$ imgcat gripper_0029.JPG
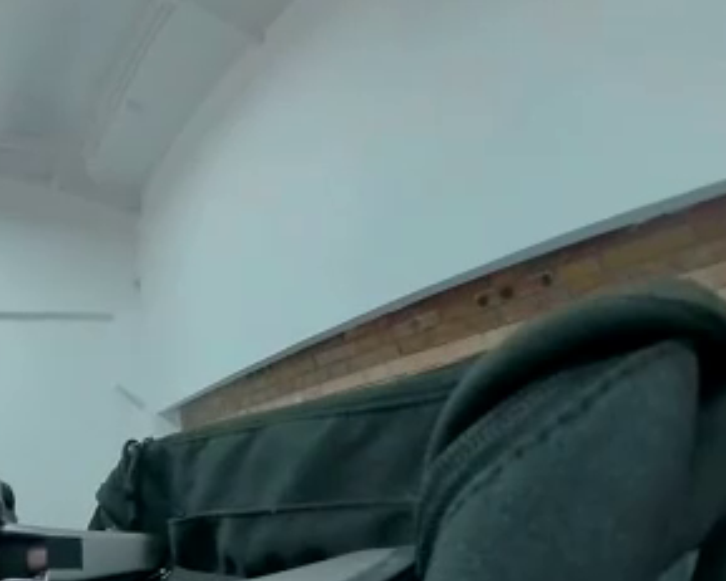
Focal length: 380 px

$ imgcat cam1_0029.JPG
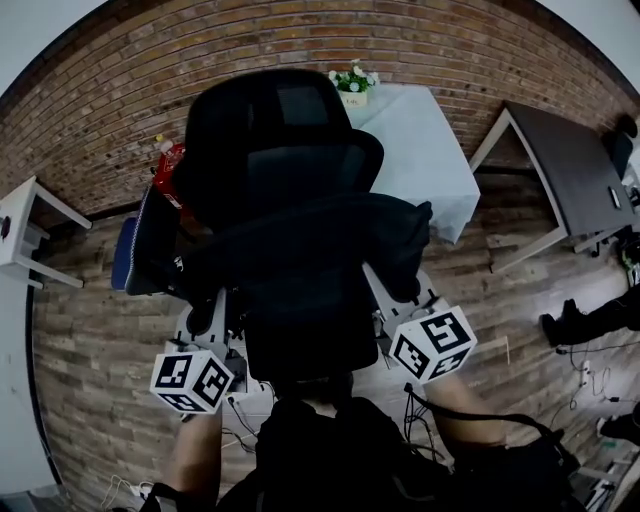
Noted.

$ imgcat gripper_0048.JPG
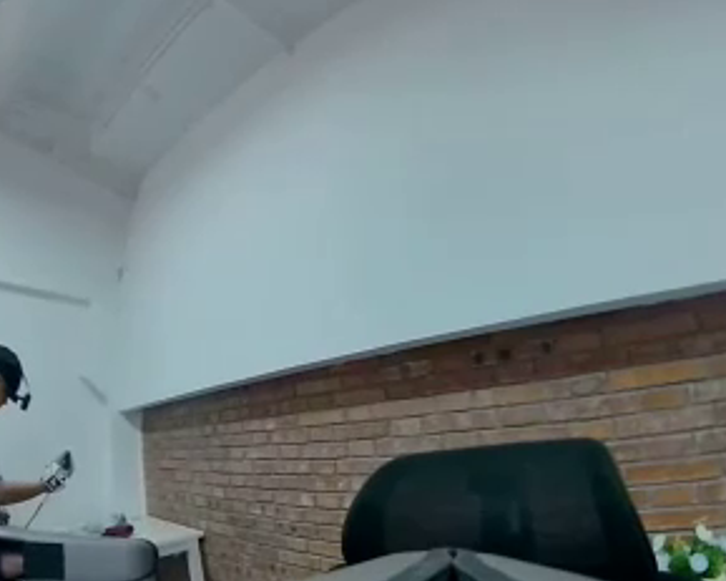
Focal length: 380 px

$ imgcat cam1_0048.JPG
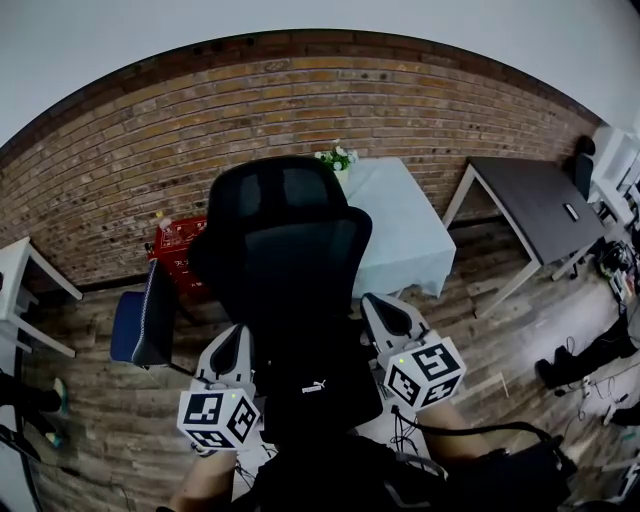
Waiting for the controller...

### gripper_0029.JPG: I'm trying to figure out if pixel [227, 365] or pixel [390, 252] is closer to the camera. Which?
Pixel [390, 252].

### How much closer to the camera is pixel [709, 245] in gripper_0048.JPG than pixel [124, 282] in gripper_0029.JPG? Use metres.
2.02 meters.

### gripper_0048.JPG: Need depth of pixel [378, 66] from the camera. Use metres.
Approx. 1.39 meters.

